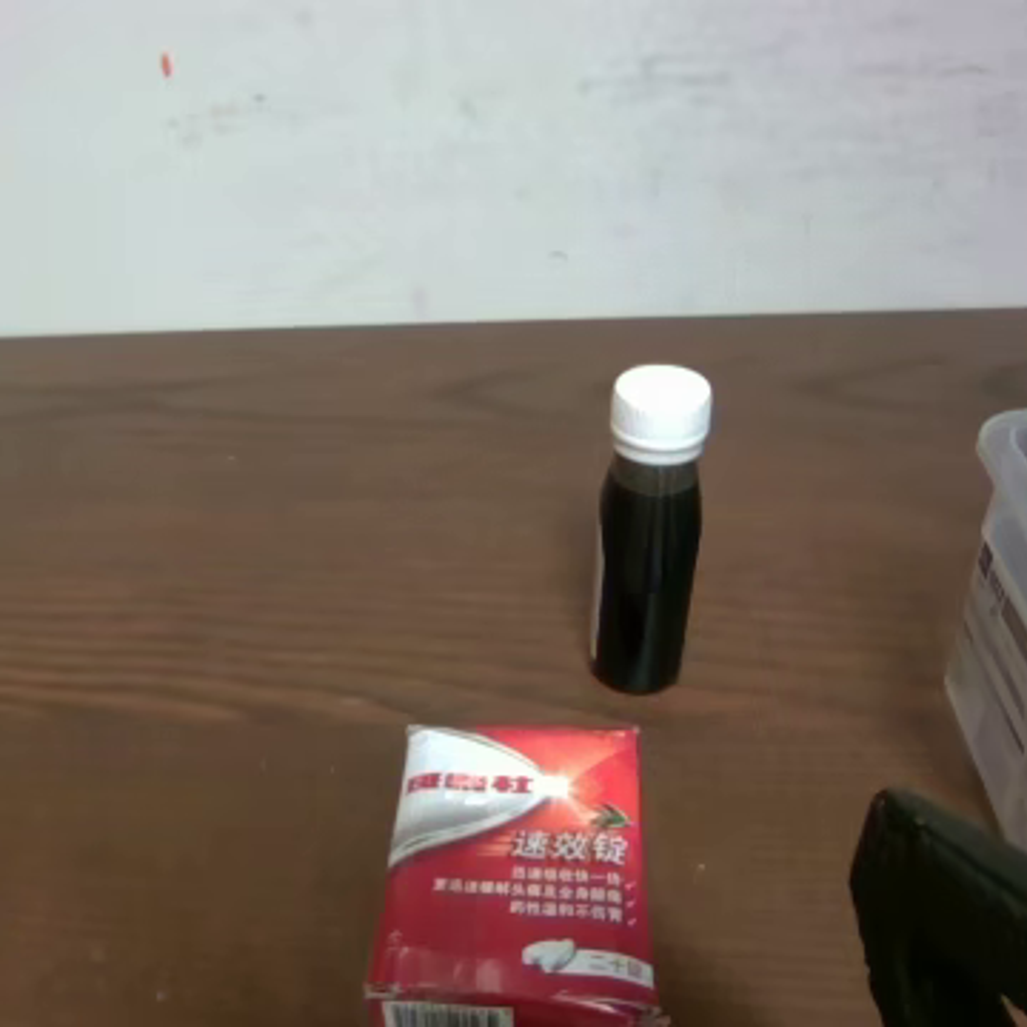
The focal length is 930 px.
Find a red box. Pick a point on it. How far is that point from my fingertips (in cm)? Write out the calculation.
Where the fingertips would meet: at (381, 843), depth: about 9.5 cm
Red box: at (514, 854), depth: about 21.1 cm
Ahead = object depth - fingertip depth = 21.1 - 9.5 = 11.6 cm
Right of the fingertips: about 2.9 cm
Down from the fingertips: about 4.4 cm
Total distance = sqrt(ahead^2 + right^2 + down^2) = sqrt(11.6^2 + 2.9^2 + 4.4^2) = 12.7 cm
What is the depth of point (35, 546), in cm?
42.7
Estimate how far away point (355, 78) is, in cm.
51.7
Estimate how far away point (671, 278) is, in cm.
56.5
